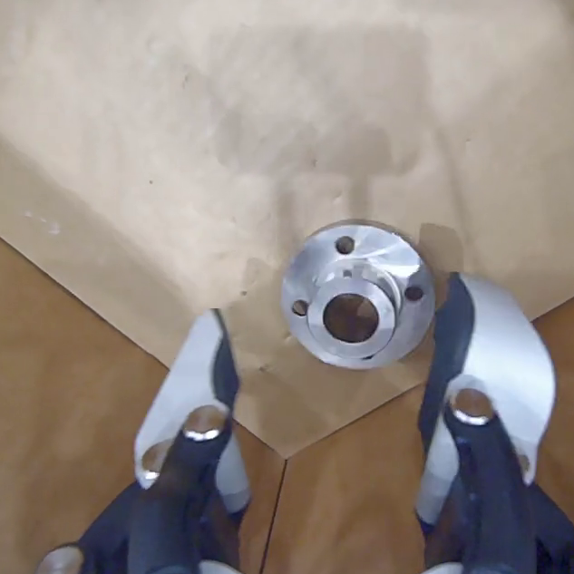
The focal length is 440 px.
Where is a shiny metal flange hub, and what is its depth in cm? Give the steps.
Pixel: (357, 299)
Edge pixels: (282, 296), (434, 296)
Apparent size = 434 - 282 = 152 px
True size ≈ 5.4 cm
Distance from the camera = focal length * true size / apparent size = 440 * 5.4 / 152 = 15.6 cm
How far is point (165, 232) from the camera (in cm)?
16.1
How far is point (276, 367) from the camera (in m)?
0.192
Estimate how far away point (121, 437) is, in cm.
16.8
